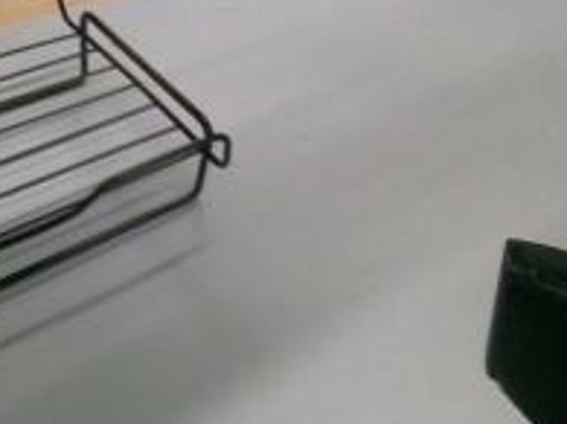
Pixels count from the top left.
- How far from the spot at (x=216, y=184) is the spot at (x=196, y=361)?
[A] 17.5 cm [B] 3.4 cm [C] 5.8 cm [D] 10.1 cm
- D
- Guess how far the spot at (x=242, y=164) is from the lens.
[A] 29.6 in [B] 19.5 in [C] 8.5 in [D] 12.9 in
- D
